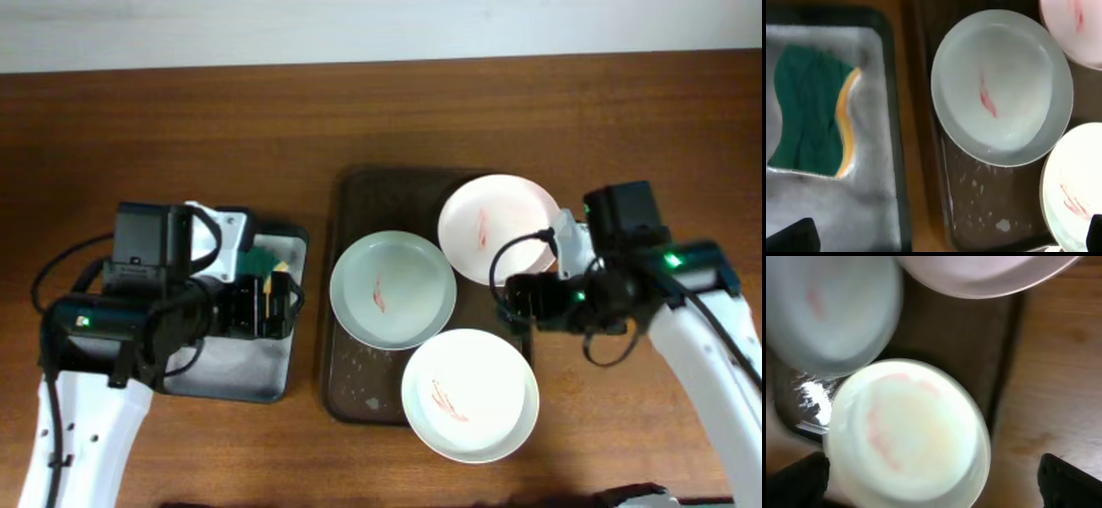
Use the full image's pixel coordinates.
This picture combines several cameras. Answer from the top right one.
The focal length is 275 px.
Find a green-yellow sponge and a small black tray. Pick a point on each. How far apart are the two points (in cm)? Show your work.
Green-yellow sponge: pixel (815, 109), depth ≈ 25.5 cm
Small black tray: pixel (897, 151), depth ≈ 29.9 cm
Offset across the image ≈ 8.0 cm
Depth offset = 29.9 − 25.5 = 4.4 cm
Distance = √(offset across the image² + depth offset²) = √(8.0² + 4.4²) = 9.1 cm
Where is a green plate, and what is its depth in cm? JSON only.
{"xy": [1000, 88], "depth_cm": 34.2}
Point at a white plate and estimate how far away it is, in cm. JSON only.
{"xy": [1097, 193], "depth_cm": 37.4}
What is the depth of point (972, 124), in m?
0.327
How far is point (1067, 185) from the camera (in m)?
0.359
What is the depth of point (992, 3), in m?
0.347
